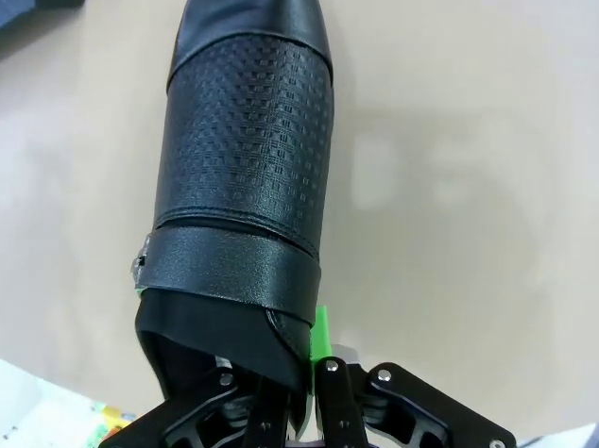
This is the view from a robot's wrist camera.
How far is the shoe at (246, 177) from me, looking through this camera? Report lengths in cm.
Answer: 10.3 cm
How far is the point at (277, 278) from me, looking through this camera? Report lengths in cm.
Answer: 9.9 cm
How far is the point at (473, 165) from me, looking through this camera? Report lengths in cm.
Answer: 19.8 cm
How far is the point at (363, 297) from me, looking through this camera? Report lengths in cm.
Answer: 22.8 cm
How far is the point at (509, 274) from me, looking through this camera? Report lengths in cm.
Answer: 20.7 cm
